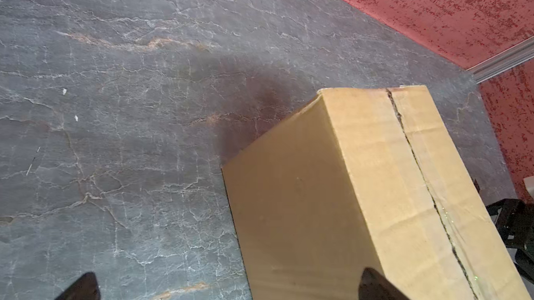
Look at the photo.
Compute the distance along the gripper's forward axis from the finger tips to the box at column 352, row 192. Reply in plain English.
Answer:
In the gripper's forward direction, the gap from the tips to the box at column 352, row 192 measures 59 millimeters.
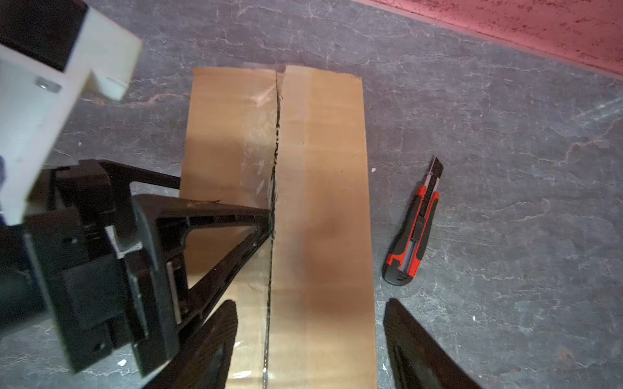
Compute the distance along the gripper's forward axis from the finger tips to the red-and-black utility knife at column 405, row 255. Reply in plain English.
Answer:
In the gripper's forward direction, the gap from the tips to the red-and-black utility knife at column 405, row 255 measures 165 millimeters.
